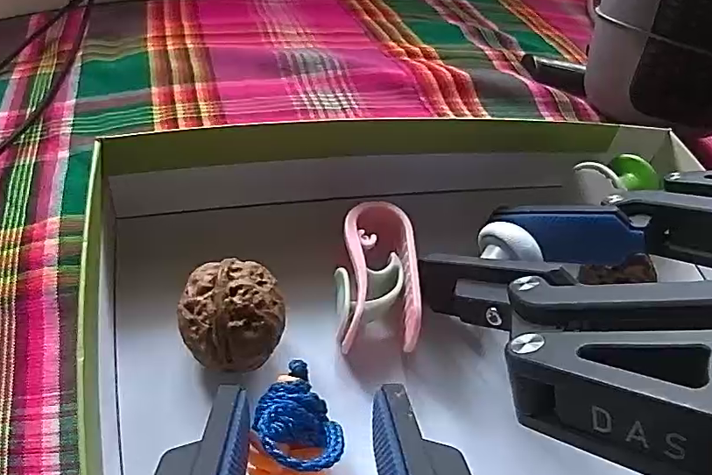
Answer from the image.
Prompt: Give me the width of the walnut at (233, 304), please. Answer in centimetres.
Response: 2.8 centimetres

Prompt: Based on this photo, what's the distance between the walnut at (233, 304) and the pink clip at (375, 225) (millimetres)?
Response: 56 millimetres

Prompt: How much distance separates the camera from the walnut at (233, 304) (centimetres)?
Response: 13.3 centimetres

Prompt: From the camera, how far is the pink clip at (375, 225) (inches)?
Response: 6.5 inches

